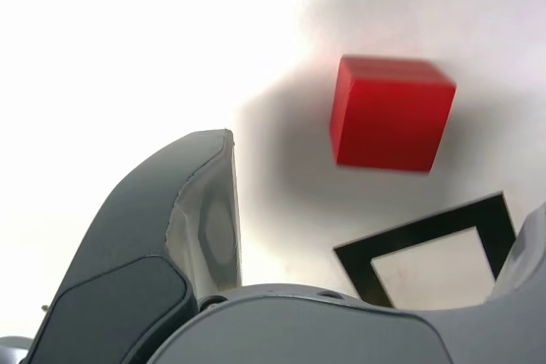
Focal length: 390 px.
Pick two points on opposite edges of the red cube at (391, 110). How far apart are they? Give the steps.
Real span ≈ 5.1 cm
Edges: (387, 168), (396, 59)
Apparent span = √((396 − 387)² + (168 − 59)²) = 109 px
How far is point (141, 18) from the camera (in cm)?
19.0
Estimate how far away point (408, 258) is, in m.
0.235
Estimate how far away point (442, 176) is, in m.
0.206
